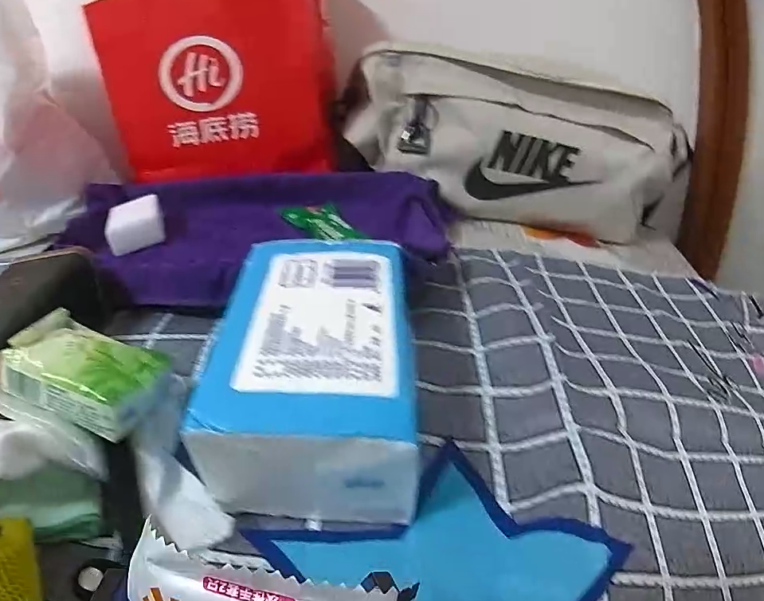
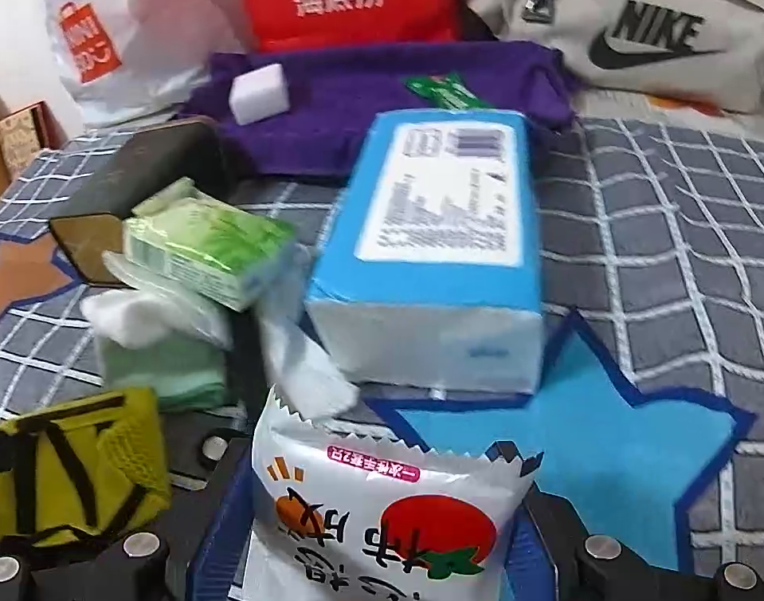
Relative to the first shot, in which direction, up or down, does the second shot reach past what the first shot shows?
Down
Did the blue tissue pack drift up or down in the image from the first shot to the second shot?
Up
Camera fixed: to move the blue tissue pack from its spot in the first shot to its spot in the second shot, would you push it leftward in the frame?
No
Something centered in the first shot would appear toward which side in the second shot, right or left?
Right
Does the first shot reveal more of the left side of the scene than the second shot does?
No
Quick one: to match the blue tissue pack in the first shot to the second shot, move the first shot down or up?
Up
